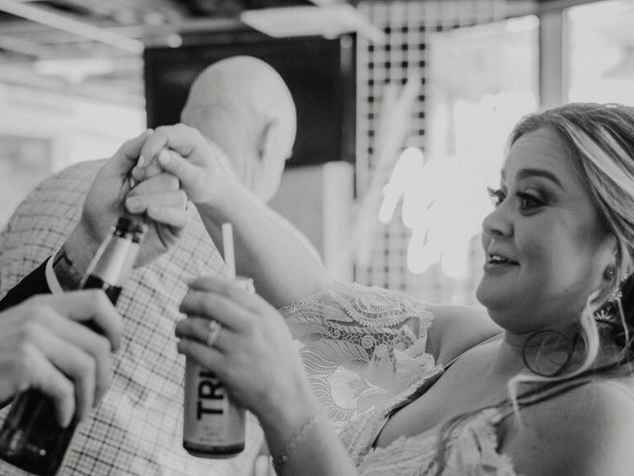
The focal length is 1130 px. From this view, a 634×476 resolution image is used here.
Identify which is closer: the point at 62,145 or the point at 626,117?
the point at 626,117

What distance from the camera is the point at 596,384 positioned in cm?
144

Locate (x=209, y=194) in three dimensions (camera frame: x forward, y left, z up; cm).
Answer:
(177, 17, 7)

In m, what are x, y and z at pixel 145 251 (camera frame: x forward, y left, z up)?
(1.72, 0.26, -0.02)

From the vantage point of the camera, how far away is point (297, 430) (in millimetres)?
1206

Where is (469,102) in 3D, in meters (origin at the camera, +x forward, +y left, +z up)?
(5.51, -0.71, 0.64)

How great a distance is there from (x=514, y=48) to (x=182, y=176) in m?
4.58

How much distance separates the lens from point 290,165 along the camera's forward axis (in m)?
4.50

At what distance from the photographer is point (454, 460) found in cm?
146

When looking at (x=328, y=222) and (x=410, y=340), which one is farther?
(x=328, y=222)

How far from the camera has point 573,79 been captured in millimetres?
6110

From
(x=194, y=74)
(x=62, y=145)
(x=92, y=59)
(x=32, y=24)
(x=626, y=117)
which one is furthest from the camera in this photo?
(x=62, y=145)

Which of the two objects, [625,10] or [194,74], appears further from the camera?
[625,10]

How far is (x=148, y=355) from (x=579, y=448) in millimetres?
1342

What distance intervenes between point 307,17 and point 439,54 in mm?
944

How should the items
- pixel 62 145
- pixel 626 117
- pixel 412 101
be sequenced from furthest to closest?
1. pixel 62 145
2. pixel 412 101
3. pixel 626 117

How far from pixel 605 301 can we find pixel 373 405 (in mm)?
491

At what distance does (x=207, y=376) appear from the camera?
3.98 feet

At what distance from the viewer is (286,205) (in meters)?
4.51

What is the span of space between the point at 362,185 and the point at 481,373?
371 cm

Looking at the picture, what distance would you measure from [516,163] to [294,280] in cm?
47

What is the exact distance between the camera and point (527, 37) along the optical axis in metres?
6.07

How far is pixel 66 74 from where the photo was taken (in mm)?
9375
